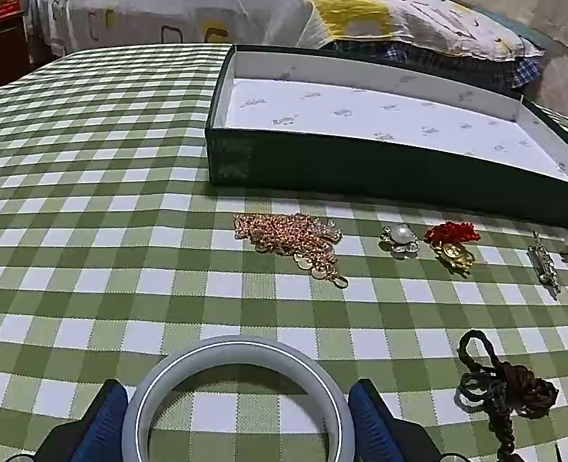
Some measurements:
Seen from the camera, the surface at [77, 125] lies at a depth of 27.7 cm.
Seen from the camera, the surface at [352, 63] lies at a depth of 37.1 cm.
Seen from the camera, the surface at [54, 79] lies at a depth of 37.4 cm.
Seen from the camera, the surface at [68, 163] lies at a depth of 23.1 cm.
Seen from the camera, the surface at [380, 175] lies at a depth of 21.5 cm.
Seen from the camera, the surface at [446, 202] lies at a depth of 22.8 cm.
